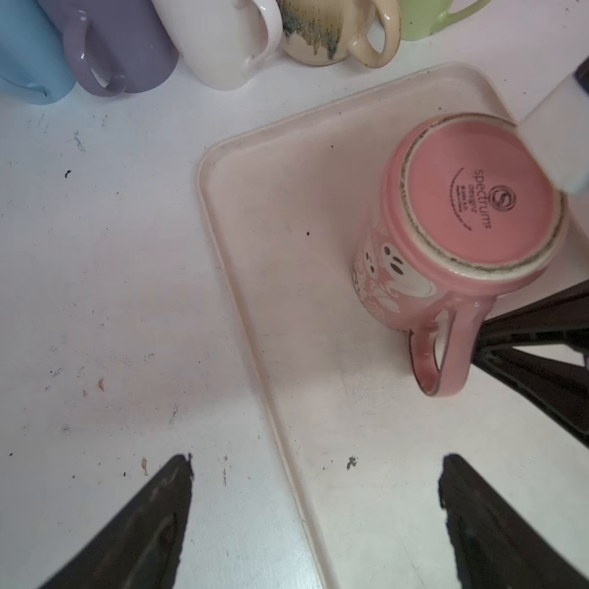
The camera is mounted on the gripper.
After mirroring the image left-to-right, would the green mug at <415, 25> sit to the right or left of the white mug at <216, 29>? -> Left
To stop the green mug at <415, 25> from being pushed sideways into the white mug at <216, 29>, which side of the green mug at <415, 25> should a stopper go on, right or left, as the camera sees it? -> Left
